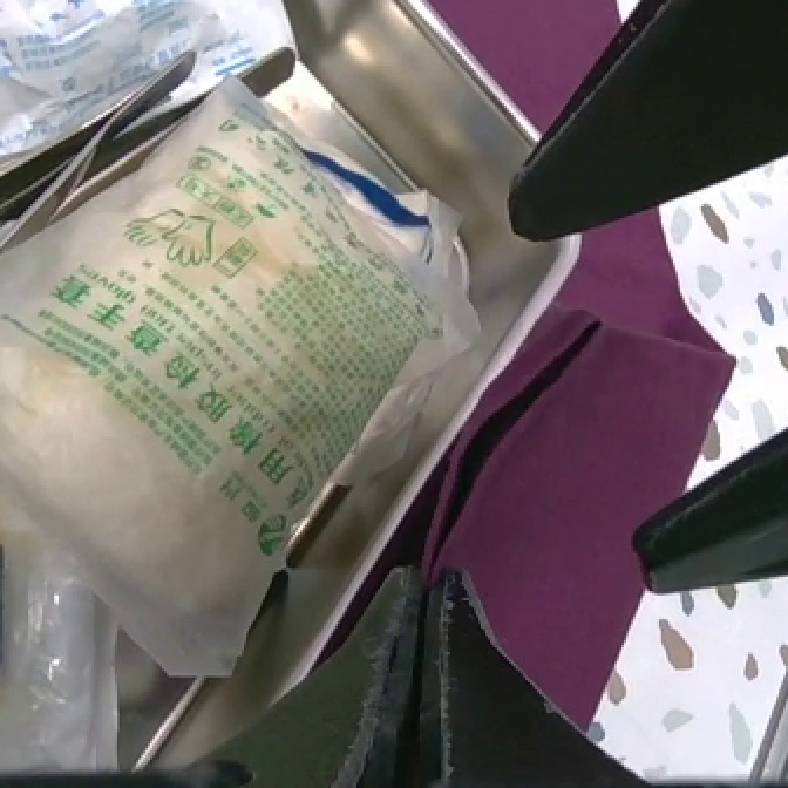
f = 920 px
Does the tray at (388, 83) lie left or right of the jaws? Left, no doubt.
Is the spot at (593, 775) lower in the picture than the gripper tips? Yes.
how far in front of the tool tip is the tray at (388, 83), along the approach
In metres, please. About 0.188 metres, forward only.
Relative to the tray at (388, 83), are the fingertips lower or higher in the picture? The fingertips are lower in the picture.
